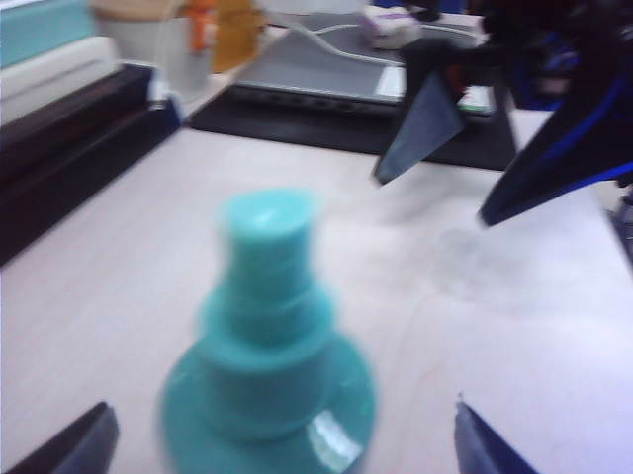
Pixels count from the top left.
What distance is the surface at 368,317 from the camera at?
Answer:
20.7 centimetres
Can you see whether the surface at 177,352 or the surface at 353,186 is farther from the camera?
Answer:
the surface at 353,186
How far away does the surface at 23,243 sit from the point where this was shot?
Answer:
23.9 centimetres
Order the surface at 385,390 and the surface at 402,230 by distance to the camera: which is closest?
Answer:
the surface at 385,390
